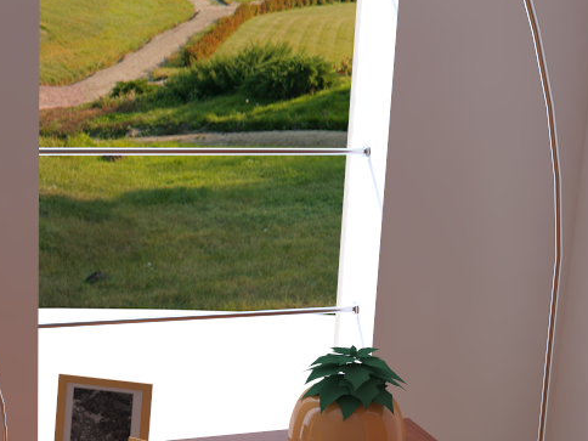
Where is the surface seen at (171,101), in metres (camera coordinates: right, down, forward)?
(-0.44, -0.43, 3.92)

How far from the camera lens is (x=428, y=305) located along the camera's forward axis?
2251 millimetres

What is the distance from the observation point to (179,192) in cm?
399

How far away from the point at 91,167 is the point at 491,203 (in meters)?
2.03

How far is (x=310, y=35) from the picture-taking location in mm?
3914

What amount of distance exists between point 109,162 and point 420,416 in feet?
6.50

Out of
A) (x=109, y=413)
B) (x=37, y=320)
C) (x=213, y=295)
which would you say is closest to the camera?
(x=109, y=413)

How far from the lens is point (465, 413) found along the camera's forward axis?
7.69ft

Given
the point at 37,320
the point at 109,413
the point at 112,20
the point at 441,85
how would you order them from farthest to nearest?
the point at 112,20 > the point at 441,85 > the point at 37,320 > the point at 109,413

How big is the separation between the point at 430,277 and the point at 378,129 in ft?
1.08

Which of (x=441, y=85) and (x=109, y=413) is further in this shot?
(x=441, y=85)

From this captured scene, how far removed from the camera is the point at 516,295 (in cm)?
233

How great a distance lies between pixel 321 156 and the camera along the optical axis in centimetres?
400

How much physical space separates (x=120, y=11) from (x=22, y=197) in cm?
206

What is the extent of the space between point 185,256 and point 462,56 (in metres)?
2.07

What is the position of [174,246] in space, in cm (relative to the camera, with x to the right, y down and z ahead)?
(-45, 10, 402)

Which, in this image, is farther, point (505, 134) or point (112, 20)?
point (112, 20)

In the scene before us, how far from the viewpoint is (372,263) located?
7.26 ft

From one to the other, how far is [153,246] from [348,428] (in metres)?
2.61

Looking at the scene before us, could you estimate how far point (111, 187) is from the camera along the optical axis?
155 inches

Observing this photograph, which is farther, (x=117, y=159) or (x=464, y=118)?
(x=117, y=159)

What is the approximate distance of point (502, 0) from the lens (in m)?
2.17

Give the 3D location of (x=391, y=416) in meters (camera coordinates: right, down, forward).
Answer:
(0.14, 0.27, 1.51)
